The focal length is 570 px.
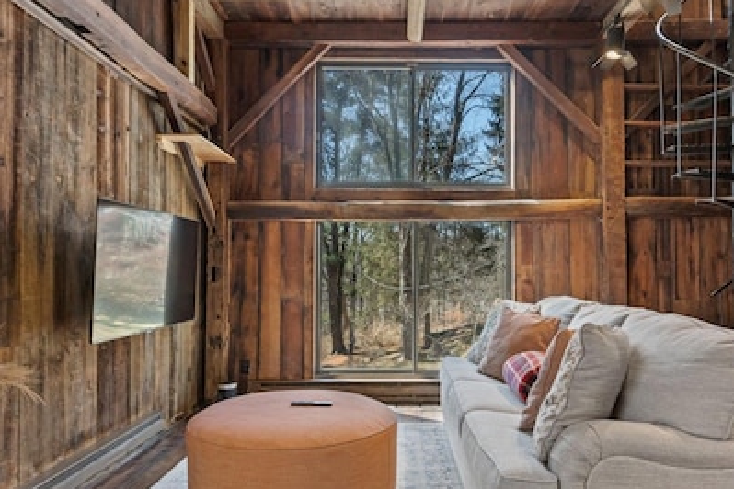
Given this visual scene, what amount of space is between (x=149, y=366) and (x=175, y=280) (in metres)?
0.65

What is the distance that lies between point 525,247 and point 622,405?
119 inches

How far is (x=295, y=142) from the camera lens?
5.07 metres

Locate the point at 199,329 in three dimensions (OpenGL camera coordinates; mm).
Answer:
(-1386, -726, -4862)

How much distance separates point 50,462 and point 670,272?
464 cm

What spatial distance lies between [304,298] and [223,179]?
121 cm

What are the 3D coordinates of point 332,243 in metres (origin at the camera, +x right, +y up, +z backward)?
(-0.29, 0.00, -5.05)

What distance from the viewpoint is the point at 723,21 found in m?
4.60

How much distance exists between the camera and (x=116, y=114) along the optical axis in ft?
11.5

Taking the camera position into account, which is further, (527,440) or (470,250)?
(470,250)

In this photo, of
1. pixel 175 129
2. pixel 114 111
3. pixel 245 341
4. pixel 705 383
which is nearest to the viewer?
pixel 705 383

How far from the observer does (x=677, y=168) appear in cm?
429

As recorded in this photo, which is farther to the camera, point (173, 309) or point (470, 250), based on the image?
point (470, 250)

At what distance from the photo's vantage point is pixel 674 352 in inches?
74.3

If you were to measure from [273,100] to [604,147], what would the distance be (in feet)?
9.30

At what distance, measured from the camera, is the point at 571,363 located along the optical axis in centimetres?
193

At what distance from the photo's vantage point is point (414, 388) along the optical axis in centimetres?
483

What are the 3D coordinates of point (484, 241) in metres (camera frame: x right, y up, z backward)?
(1.05, 0.02, -5.00)

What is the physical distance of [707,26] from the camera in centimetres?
462

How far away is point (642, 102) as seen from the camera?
4859 millimetres

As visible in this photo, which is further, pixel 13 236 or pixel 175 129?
pixel 175 129

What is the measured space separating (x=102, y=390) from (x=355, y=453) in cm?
175

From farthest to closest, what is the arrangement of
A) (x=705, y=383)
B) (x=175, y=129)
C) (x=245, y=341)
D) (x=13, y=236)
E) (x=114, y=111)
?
(x=245, y=341) → (x=175, y=129) → (x=114, y=111) → (x=13, y=236) → (x=705, y=383)
